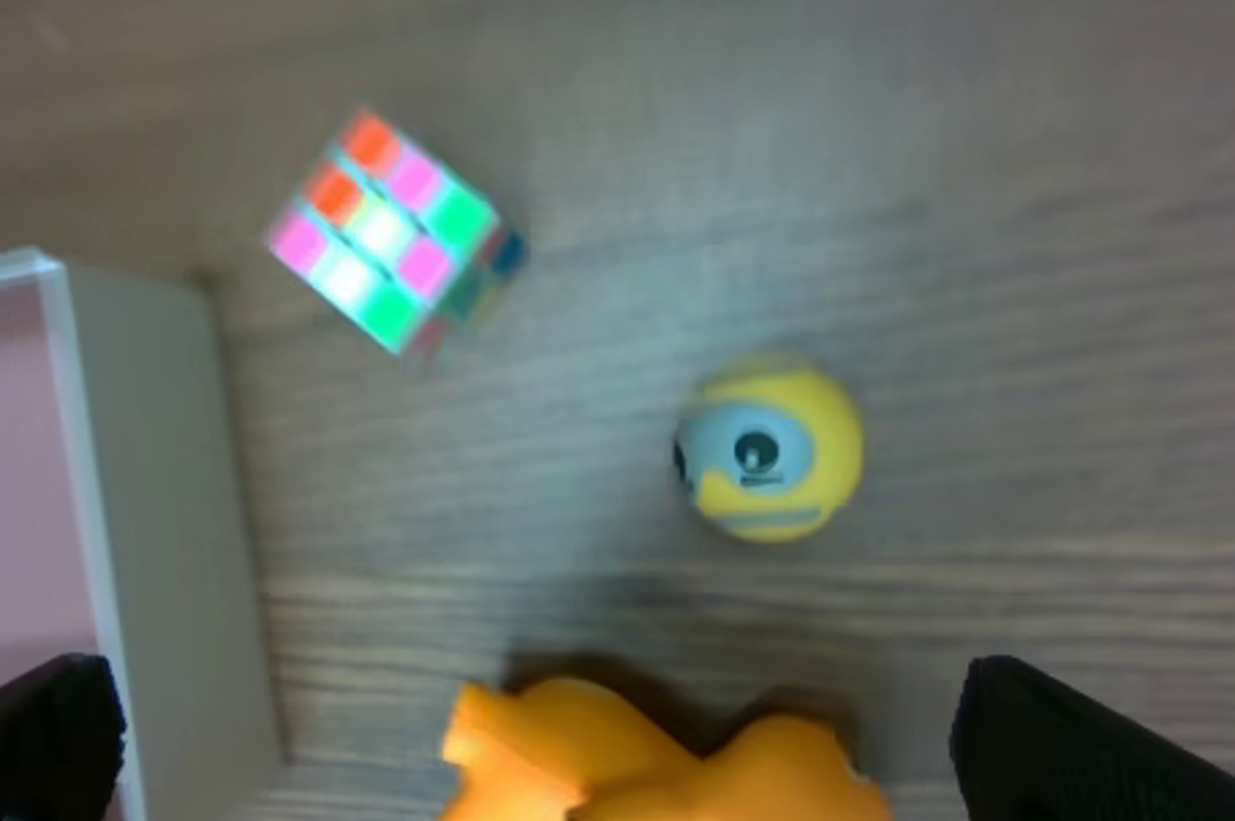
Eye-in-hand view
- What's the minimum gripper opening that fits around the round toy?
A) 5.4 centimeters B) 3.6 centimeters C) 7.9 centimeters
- A)
